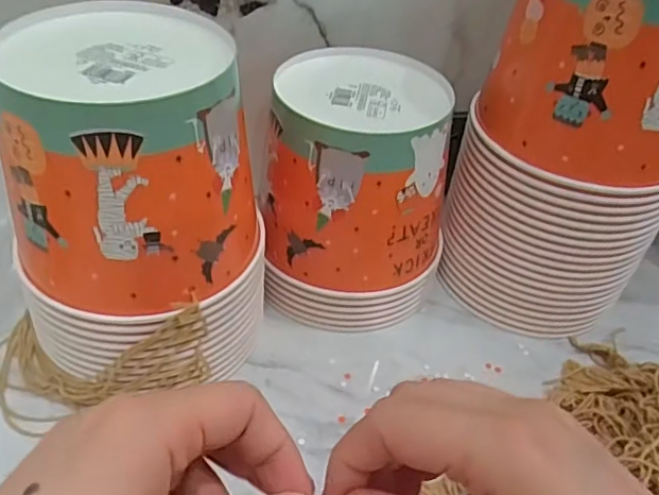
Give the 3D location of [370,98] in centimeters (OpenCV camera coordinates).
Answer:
(3.0, -11.0, 43.6)

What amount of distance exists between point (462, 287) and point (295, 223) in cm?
16.3

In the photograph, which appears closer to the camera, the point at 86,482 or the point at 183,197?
the point at 86,482

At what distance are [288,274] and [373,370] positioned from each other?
0.10 m

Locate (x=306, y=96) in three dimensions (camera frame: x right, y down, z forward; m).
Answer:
(-0.017, -0.107, 0.420)

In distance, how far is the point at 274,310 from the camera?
48.8 cm

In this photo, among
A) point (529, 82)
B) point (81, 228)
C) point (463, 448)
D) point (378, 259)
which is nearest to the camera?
point (463, 448)

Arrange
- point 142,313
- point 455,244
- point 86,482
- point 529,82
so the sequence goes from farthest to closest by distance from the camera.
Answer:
point 455,244 → point 529,82 → point 142,313 → point 86,482

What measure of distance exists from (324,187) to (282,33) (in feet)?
0.56

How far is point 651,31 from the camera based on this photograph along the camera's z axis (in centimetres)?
33.9

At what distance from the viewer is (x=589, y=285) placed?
1.477 ft

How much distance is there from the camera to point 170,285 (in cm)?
34.9

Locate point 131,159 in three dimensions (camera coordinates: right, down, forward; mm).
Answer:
(-99, -44, 298)

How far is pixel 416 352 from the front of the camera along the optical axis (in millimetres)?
474

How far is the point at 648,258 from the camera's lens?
58.7 centimetres

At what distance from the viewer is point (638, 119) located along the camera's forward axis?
0.37 meters

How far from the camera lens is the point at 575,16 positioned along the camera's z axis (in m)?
0.35

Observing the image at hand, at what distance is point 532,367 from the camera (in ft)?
1.55

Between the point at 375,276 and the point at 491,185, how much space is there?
0.11 m

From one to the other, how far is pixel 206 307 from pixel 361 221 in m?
0.12

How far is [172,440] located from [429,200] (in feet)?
0.99

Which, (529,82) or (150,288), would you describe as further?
(529,82)

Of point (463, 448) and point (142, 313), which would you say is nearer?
point (463, 448)
